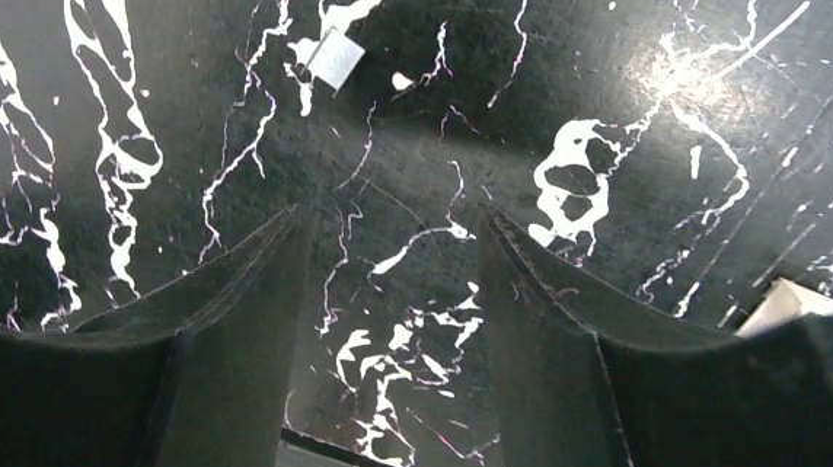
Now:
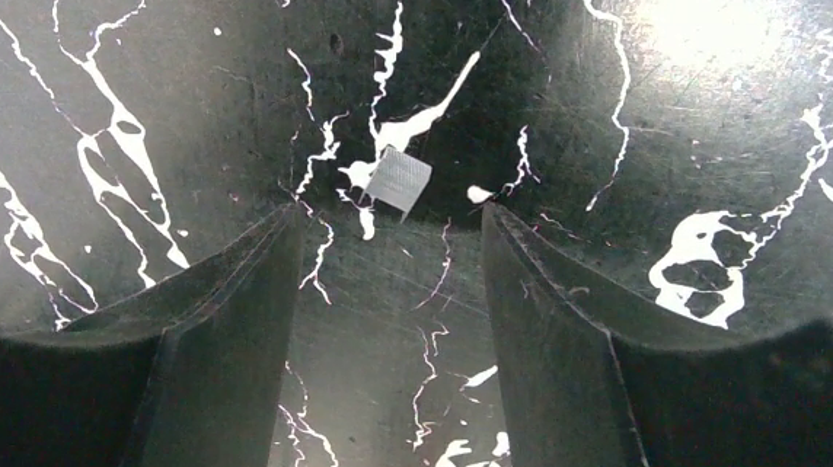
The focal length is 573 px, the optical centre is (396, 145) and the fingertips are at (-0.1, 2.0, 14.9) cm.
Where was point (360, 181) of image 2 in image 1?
[304, 58]
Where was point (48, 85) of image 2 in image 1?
out of view
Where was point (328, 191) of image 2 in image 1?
[276, 64]
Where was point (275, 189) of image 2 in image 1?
[232, 58]
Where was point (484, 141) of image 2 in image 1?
[410, 32]
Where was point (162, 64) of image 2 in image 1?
out of view
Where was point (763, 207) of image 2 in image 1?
[627, 120]
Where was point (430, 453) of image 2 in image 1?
[334, 342]
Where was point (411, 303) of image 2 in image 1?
[334, 182]
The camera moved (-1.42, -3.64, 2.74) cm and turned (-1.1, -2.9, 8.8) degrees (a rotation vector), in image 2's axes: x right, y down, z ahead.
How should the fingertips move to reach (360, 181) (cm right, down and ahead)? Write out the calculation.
In image 1: (304, 58)
Lens distortion: small
Corrected for the turn = (304, 58) rotated by (1.1, 2.9, -8.8) degrees = (320, 60)
Shift in y = 60 - 181 = -121 px
Pixels from centre = 60 - 145 = -85 px
Depth = (focal length * move down - pixels from centre * move ahead) / shift = (573 * (-3.64) - (-85) * 2.74) / (-121) = (-2085.72 - (-232.9)) / (-121) = -1852.82 / (-121) = 15.3 cm
Right of the camera = (x - centre x) * depth / focal length = (360 - 396) * 15.3 / 573 = -1.0 cm
Down from the camera = (y - centre y) * depth / focal length = (181 - 145) * 15.3 / 573 = 1.0 cm
Offset = (right, down, depth) - fingertips = (-1.0, 1.0, 15.3) - (-0.1, 2.0, 14.9) = (-0.9, -1.0, 0.4) cm
Would the fingertips close on that exact spot? maybe
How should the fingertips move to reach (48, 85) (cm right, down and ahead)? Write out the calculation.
In image 1: out of view, so can't triangulate
Depth: about 15.5 cm
Right of the camera = (x - centre x) * depth / focal length = (48 - 396) * 15.5 / 573 = -9.4 cm
Down from the camera = (y - centre y) * depth / focal length = (85 - 145) * 15.5 / 573 = -1.6 cm
Offset = (right, down, depth) - fingertips = (-9.4, -1.6, 15.5) - (-0.1, 2.0, 14.9) = (-9.3, -3.6, 0.6) cm
Would the fingertips close on that exact spot? no
